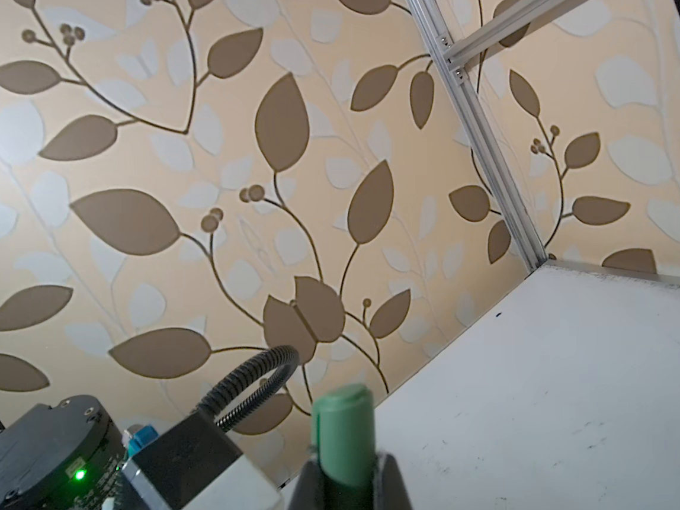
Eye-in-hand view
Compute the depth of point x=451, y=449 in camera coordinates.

0.536 metres, roughly.

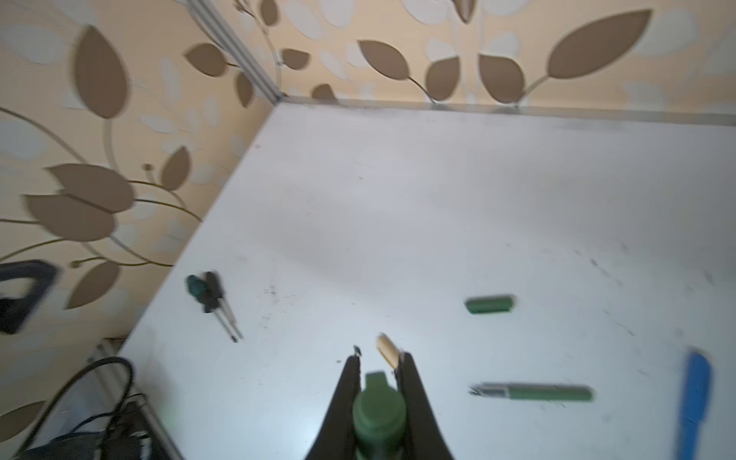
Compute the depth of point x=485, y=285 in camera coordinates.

0.354 metres, roughly.

